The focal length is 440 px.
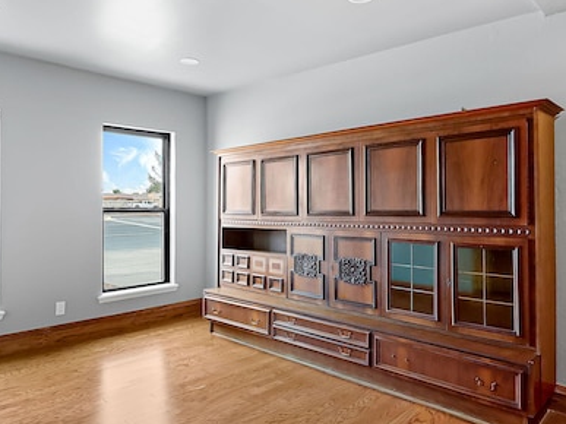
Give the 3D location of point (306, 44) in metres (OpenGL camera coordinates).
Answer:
(0.18, 1.39, -3.66)

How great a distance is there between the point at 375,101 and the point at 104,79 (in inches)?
107

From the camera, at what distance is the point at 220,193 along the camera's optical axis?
4537mm

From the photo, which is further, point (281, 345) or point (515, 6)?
point (281, 345)

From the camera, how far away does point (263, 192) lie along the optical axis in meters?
4.11

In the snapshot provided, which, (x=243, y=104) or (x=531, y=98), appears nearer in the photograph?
(x=531, y=98)

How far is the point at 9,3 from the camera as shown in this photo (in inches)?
108

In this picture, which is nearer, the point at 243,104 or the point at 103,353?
the point at 103,353

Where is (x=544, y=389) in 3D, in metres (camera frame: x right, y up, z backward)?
(1.55, -1.06, -2.73)

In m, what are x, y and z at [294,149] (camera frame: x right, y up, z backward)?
(0.09, 0.54, -3.84)

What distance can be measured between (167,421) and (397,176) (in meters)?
2.22

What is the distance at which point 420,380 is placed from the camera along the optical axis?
2921mm

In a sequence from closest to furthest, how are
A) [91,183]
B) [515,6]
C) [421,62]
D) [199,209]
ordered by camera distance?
[515,6] < [421,62] < [91,183] < [199,209]

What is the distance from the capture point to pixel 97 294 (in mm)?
4330

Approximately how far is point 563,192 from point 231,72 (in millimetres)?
3020

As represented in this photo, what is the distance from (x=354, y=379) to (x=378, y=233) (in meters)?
1.12

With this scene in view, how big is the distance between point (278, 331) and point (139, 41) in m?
2.68

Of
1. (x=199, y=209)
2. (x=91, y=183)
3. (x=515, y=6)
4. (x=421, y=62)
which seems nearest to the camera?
(x=515, y=6)

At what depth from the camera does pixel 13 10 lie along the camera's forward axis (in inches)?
112

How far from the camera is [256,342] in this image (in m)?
4.09

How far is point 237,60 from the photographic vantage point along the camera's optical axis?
159 inches

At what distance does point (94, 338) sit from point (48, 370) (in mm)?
855

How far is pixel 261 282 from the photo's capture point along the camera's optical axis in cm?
413
